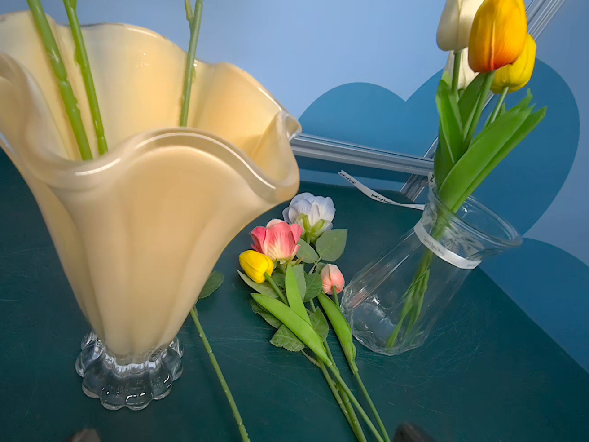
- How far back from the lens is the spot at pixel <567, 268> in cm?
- 61.6 centimetres
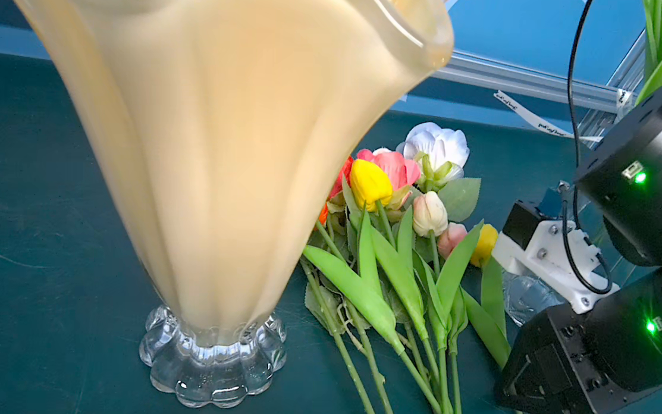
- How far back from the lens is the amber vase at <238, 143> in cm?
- 12.5 centimetres
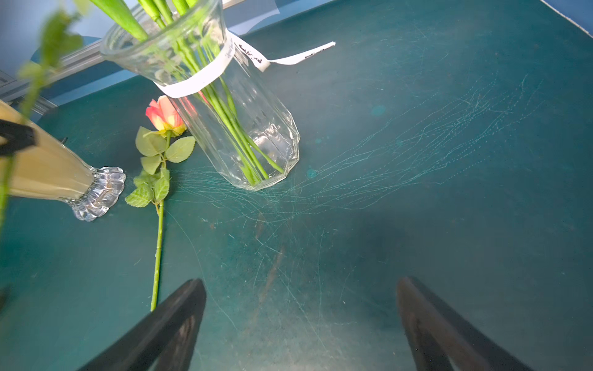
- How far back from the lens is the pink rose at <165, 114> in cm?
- 35.1 centimetres
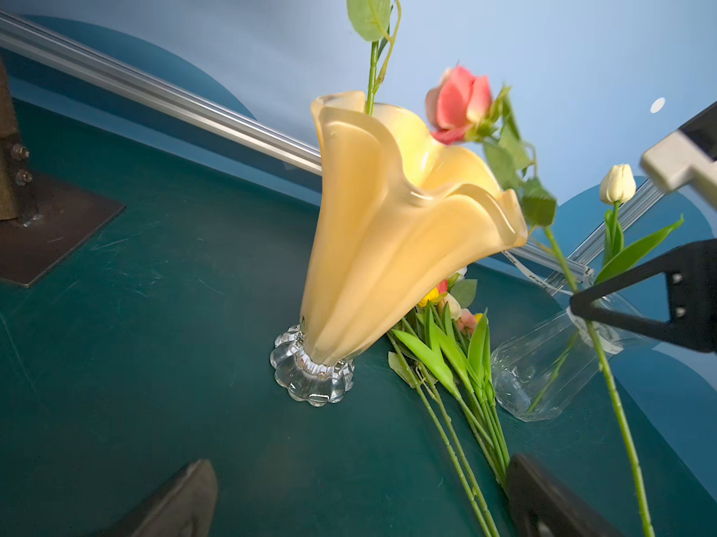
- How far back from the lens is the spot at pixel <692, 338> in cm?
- 17.9 centimetres
